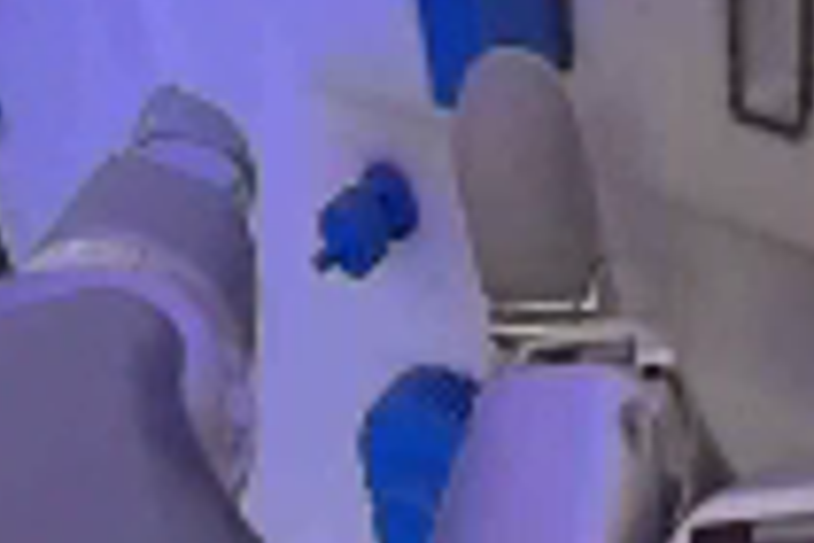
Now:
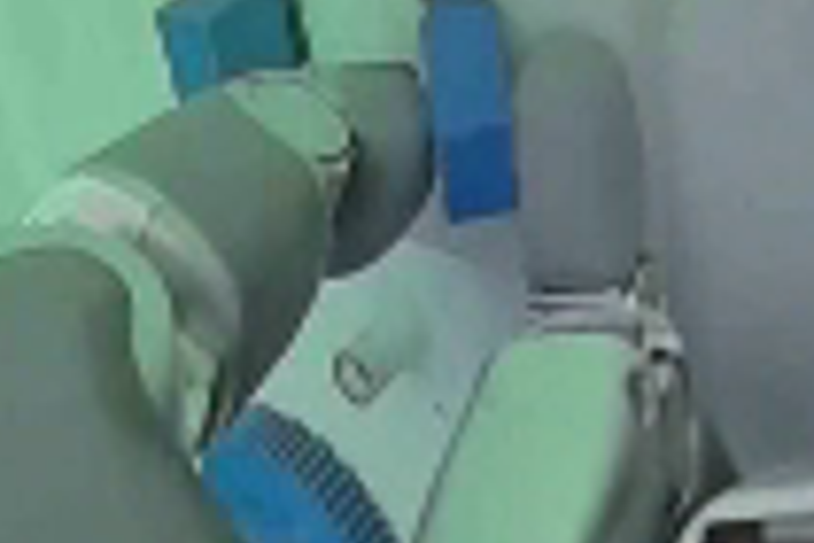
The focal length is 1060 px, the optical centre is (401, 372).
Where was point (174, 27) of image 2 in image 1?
out of view
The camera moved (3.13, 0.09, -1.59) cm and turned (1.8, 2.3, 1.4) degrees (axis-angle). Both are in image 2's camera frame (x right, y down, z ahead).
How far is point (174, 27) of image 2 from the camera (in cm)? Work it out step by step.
Same point in image 1: out of view, so can't triangulate
Estimated depth: about 14.9 cm
